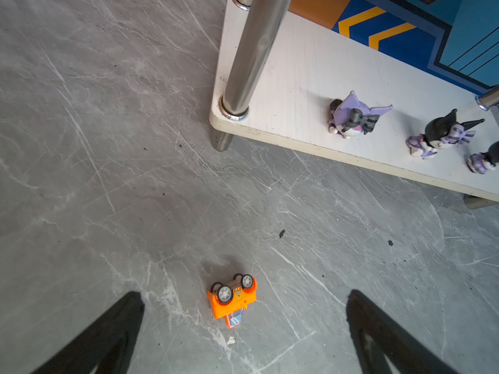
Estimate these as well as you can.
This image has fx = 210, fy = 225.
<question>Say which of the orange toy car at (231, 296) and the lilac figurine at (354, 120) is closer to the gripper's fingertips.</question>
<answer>the orange toy car</answer>
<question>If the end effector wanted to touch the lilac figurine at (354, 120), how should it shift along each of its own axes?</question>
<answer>right by 10.6 centimeters, then up by 4.9 centimeters, then forward by 13.9 centimeters</answer>
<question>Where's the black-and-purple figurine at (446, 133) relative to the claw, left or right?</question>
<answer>right</answer>
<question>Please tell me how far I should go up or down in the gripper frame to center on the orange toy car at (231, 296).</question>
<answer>down by 7.4 centimeters</answer>
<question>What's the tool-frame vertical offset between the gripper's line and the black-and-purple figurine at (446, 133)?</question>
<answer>up by 3.0 centimeters</answer>
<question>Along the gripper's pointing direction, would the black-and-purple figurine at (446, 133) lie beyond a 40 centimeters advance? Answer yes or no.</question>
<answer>no</answer>
